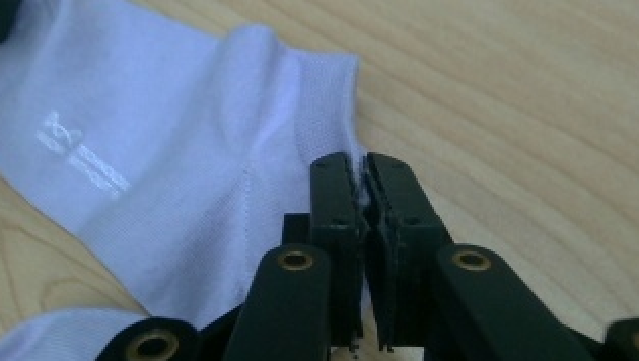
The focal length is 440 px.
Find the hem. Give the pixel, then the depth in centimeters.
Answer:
(362, 167), 10.8 centimeters

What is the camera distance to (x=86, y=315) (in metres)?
0.095

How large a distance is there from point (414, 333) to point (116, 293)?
0.076m

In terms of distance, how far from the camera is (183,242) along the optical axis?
109 millimetres

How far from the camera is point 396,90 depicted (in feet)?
0.477

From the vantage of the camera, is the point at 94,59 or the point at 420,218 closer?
the point at 420,218

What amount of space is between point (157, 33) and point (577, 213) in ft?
0.503

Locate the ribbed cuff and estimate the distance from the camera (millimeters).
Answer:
[329, 110], 123 millimeters

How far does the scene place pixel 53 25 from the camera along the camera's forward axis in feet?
0.519

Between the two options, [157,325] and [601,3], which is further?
[601,3]

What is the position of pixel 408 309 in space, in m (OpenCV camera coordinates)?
(0.016, 0.023, 0.079)

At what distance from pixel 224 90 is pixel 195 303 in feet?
0.216

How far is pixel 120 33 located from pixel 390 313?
145mm

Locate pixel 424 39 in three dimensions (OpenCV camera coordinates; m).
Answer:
(0.037, -0.050, 0.153)

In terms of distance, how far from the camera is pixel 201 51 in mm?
158

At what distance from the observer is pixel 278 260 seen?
2.83 inches

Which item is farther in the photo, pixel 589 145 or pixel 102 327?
pixel 589 145

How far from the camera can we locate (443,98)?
0.468ft

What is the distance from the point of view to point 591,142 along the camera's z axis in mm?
132
